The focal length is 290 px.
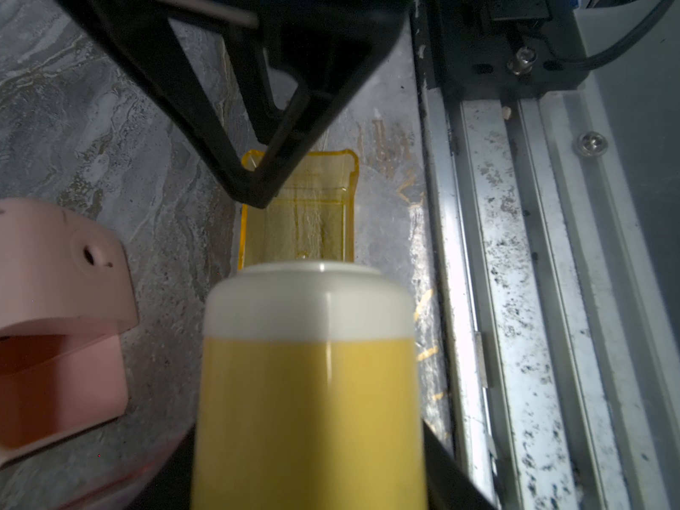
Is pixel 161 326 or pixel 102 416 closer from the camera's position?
pixel 102 416

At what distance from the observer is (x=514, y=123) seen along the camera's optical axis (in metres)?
0.15

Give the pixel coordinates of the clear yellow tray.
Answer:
(303, 212)

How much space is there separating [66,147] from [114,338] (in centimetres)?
10.4

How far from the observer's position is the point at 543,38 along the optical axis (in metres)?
0.15

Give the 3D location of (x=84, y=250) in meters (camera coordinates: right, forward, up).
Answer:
(-0.100, 0.102, 0.001)

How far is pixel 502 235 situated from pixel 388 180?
0.186 feet

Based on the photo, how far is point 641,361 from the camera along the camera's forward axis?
0.13m

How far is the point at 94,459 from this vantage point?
111mm

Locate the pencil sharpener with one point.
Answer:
(307, 375)

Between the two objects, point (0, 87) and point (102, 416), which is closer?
point (102, 416)

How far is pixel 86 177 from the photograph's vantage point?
0.14m

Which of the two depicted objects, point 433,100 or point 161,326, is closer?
point 161,326

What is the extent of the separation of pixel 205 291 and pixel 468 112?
156 millimetres

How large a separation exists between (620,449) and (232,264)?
169 millimetres

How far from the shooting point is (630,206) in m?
0.14

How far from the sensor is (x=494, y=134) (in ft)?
0.49

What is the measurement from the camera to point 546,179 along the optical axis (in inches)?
5.76

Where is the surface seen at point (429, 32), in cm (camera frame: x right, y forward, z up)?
(5.0, 16.3, 11.8)
